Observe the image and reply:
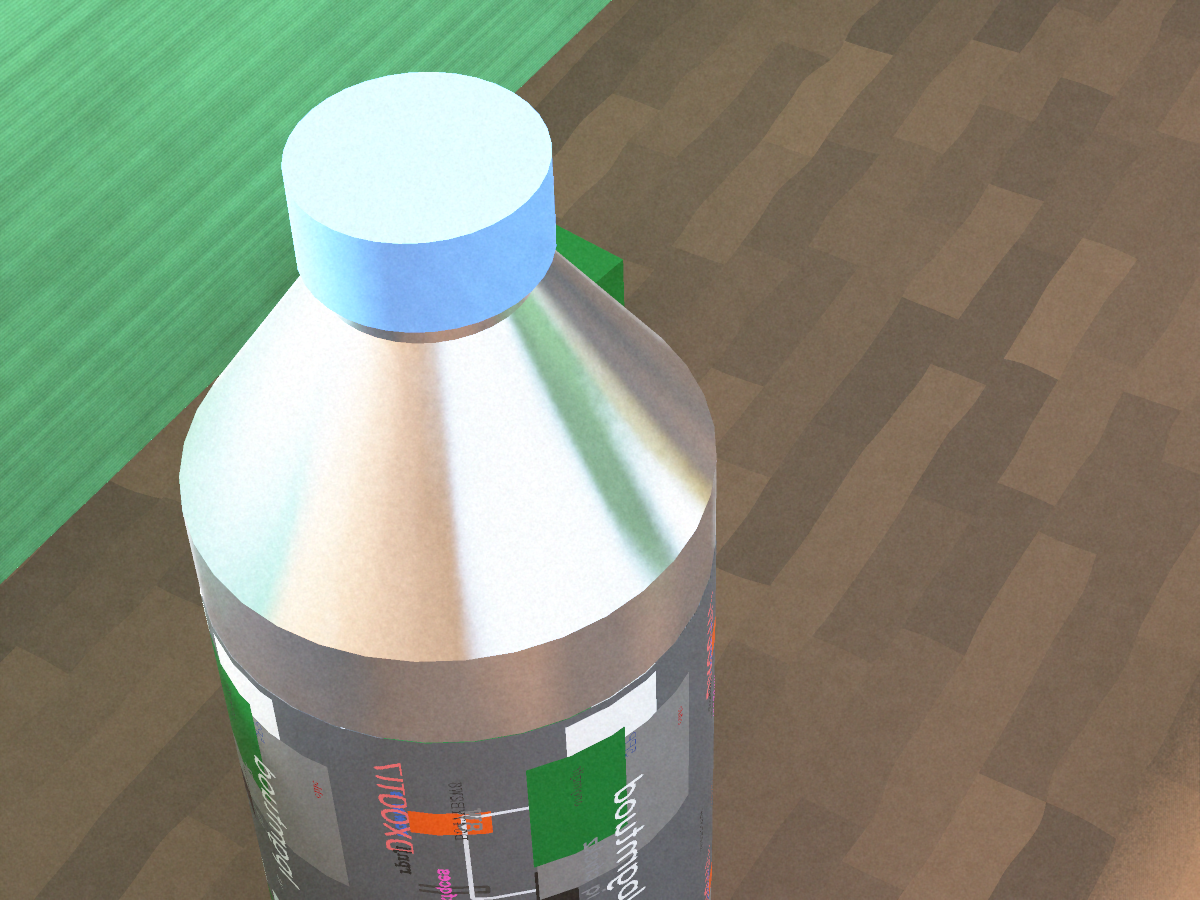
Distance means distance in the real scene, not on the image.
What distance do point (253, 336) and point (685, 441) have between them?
55 mm

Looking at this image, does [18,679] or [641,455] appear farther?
[18,679]

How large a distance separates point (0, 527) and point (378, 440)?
174mm

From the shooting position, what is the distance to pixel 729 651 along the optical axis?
1.344ft

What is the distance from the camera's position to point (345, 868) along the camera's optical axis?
1.011 feet

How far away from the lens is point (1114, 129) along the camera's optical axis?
50.7 centimetres

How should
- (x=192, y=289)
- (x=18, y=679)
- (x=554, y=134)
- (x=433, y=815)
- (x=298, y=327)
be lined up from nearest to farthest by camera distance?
(x=298, y=327) < (x=433, y=815) < (x=18, y=679) < (x=192, y=289) < (x=554, y=134)

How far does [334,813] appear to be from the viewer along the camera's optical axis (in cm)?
29.9

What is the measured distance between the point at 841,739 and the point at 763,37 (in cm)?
19.8

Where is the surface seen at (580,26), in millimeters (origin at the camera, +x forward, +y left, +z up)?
(536, 4, 97)

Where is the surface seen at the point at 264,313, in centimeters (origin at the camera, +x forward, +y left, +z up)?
(46.7, 6.7, 2.7)

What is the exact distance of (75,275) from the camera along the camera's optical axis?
40.9cm

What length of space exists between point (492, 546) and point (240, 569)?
3.2cm

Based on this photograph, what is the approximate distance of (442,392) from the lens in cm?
26.4

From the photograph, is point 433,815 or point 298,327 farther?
point 433,815

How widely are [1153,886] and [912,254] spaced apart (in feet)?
0.508

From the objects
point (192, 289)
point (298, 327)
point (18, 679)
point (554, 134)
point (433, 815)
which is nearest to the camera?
point (298, 327)

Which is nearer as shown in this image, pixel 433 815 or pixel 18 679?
pixel 433 815

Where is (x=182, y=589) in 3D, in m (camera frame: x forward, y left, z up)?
(0.423, 0.075, -0.025)

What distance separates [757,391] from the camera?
45.4 centimetres

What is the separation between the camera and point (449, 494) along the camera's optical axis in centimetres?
26.6

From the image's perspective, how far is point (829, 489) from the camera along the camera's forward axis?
43.6 centimetres

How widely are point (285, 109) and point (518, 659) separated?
7.93 inches
